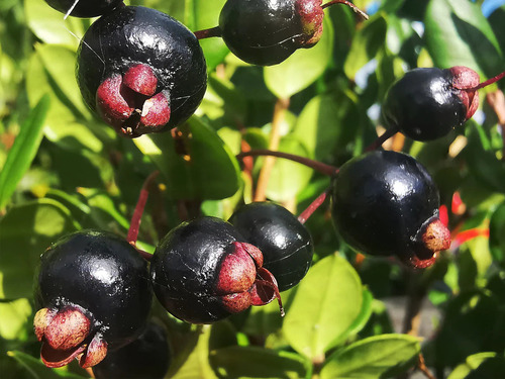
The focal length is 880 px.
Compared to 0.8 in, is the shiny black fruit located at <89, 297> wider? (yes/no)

no

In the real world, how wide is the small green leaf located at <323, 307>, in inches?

0.3

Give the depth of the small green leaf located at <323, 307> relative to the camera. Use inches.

3.7

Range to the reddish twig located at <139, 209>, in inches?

3.2

